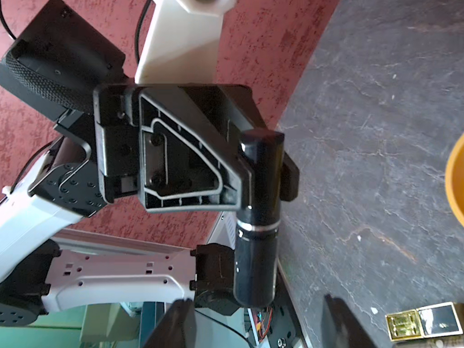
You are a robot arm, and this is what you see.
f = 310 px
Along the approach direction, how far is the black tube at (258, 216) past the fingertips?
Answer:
3.8 cm
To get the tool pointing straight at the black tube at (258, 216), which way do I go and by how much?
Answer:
right 0.1 cm, up 0.6 cm
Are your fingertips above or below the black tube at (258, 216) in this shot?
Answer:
below
